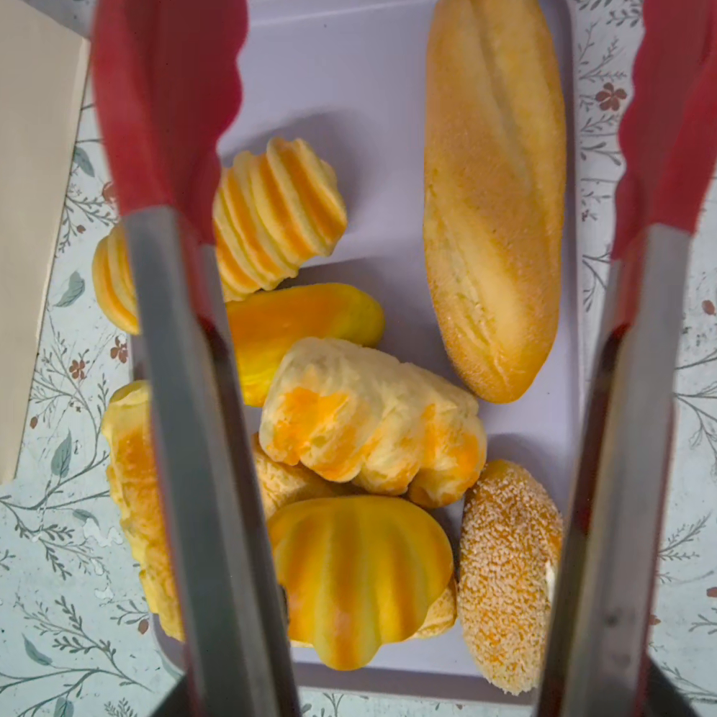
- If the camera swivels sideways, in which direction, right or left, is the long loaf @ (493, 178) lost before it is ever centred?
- left
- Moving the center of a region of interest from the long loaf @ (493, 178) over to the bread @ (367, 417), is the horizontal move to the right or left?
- left
